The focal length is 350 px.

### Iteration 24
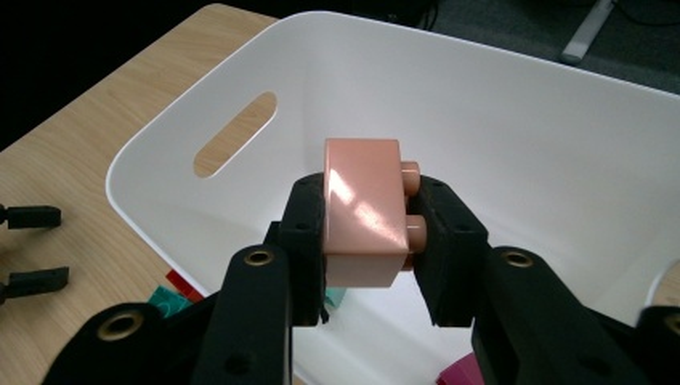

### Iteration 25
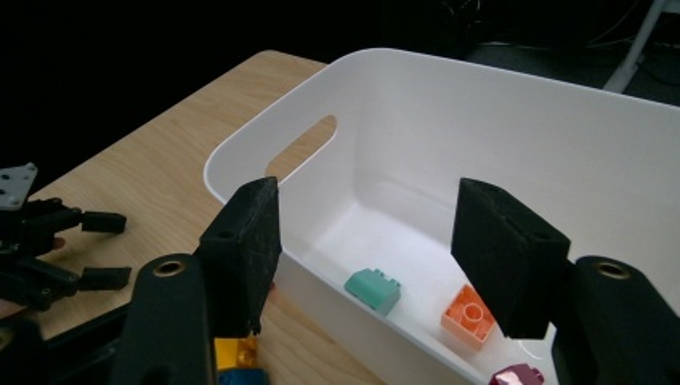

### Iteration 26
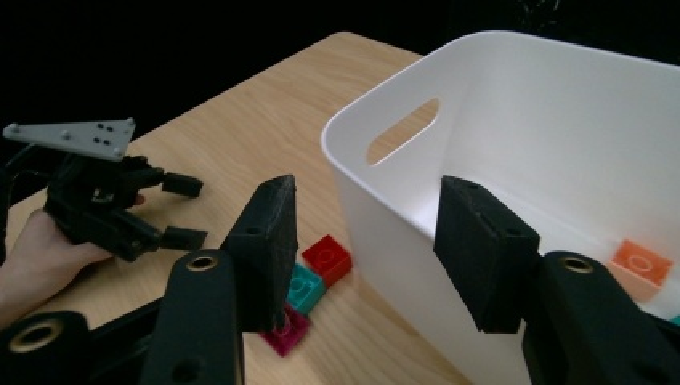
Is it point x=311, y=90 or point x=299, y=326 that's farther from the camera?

point x=311, y=90

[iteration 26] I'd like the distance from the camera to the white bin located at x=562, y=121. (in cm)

25.9 cm

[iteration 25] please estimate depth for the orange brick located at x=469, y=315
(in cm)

25.9 cm

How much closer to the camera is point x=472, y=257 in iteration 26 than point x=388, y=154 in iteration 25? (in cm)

26.0 cm

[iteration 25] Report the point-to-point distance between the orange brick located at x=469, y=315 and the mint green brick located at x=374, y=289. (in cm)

7.2 cm

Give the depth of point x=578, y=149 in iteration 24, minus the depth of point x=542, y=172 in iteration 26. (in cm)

-10.1 cm

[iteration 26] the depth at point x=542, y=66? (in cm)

24.8 cm

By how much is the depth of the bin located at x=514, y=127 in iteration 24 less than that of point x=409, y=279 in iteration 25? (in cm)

8.6 cm

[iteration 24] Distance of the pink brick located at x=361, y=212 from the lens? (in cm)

9.0 cm

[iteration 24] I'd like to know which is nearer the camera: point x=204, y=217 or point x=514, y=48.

point x=204, y=217

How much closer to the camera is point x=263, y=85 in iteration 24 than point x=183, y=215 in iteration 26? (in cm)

14.0 cm

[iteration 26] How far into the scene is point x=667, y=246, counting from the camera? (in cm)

24.5 cm

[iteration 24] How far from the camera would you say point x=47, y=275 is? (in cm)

29.9 cm

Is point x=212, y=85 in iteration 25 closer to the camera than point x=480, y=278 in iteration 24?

no

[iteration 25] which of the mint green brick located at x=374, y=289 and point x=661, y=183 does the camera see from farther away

the mint green brick located at x=374, y=289

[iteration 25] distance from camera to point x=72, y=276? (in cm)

30.4 cm

